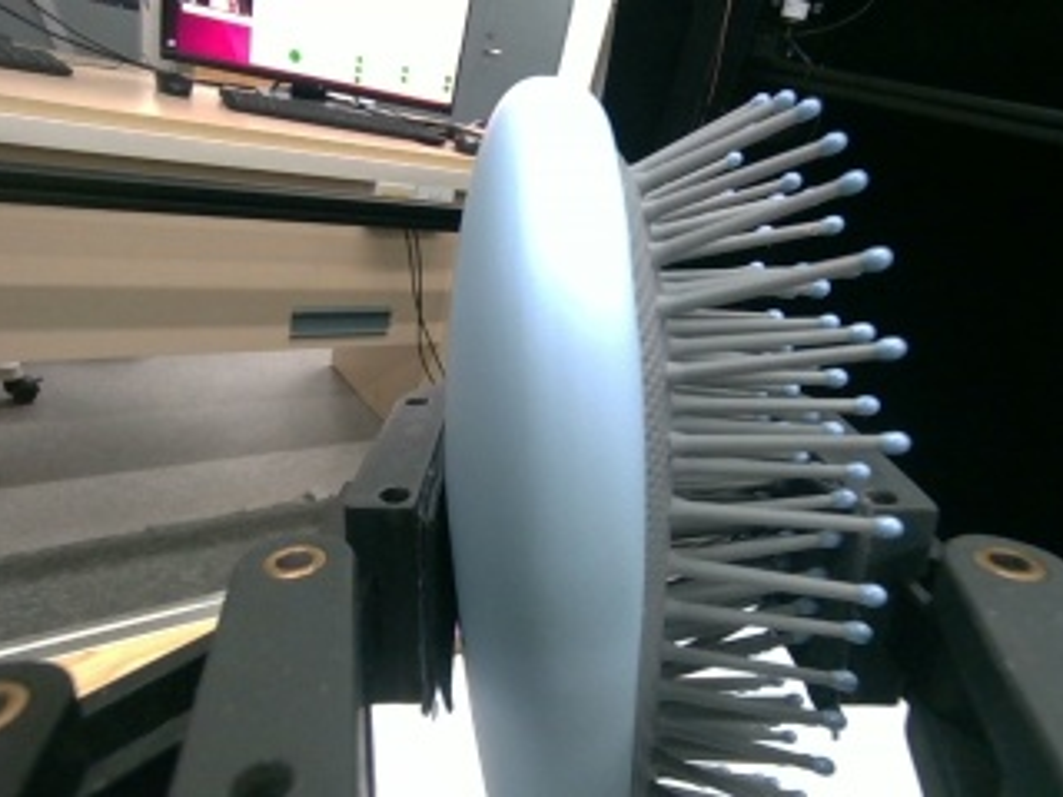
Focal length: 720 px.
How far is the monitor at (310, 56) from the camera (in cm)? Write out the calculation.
Physical span ~ 60.7 cm
Edge pixels: (161, 56), (460, 56)
Span in the image = 460 - 161 = 299 px
Depth = focal length * physical span / span in the image = 720 * 60.7 / 299 = 146.2 cm
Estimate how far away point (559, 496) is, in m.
0.067
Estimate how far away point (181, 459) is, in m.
1.540
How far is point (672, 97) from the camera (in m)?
1.279
